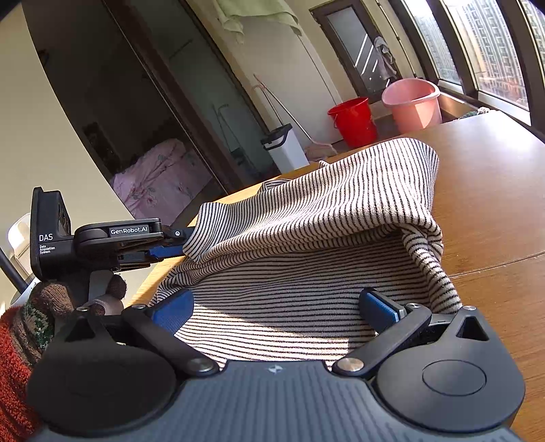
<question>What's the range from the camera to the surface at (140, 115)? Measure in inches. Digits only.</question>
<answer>56.0</answer>
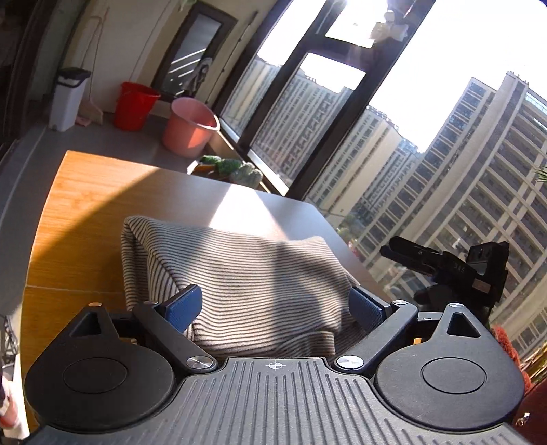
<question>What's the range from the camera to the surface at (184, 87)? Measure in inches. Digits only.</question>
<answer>75.8</answer>
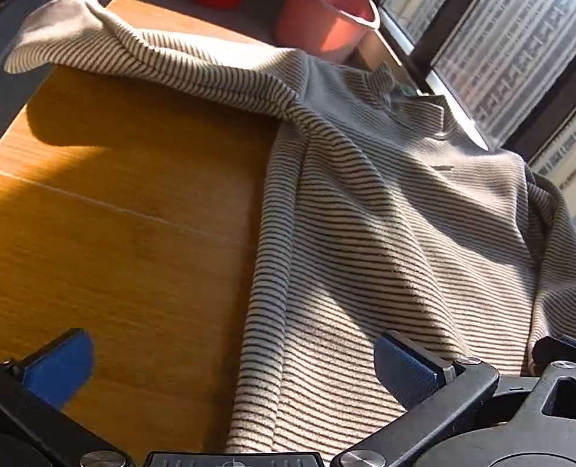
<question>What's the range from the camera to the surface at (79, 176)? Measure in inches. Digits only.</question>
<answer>8.3</answer>
